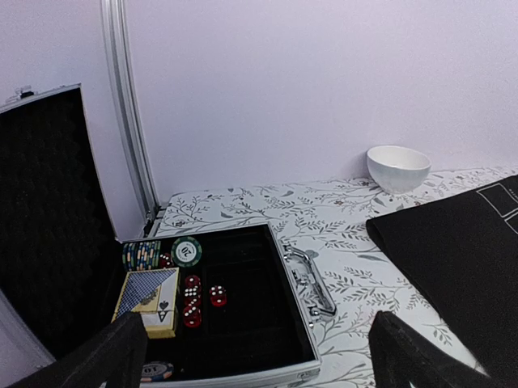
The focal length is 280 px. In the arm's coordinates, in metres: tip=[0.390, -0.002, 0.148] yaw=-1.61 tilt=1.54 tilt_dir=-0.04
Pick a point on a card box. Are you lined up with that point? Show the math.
Card box: at (150, 299)
Where the gripper would land, going straight down: below the picture
Error right in the picture ≈ -0.118 m
Error up in the picture ≈ 0.113 m
Picture right, in the arm's axes = (cos(yaw), sin(yaw)) = (cos(-1.61), sin(-1.61)) = (-0.039, -0.999)
Picture up, in the arm's axes = (-sin(yaw), cos(yaw)) = (0.999, -0.039)
Move = error right × picture right + error up × picture up = -0.118 × (-0.039, -0.999) + 0.113 × (0.999, -0.039) = (0.117, 0.113) m
Goal = tip + move = (0.390, -0.002) + (0.117, 0.113) = (0.507, 0.111) m
Distance to move = √(0.117² + 0.113²) = 0.163 m
Lined up (within 0.02 m)? 0.163 ≥ 0.02, so no
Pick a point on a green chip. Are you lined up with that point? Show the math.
Green chip: at (186, 251)
Where the gripper would land, going straight down: below the picture
Error right in the picture ≈ -0.098 m
Error up in the picture ≈ 0.200 m
Picture right, in the arm's axes = (cos(yaw), sin(yaw)) = (cos(-1.61), sin(-1.61)) = (-0.039, -0.999)
Picture up, in the arm's axes = (-sin(yaw), cos(yaw)) = (0.999, -0.039)
Move = error right × picture right + error up × picture up = -0.098 × (-0.039, -0.999) + 0.200 × (0.999, -0.039) = (0.204, 0.090) m
Goal = tip + move = (0.390, -0.002) + (0.204, 0.090) = (0.594, 0.088) m
Distance to move = √(0.204² + 0.090²) = 0.223 m
Lined up (within 0.02 m)? 0.223 ≥ 0.02, so no
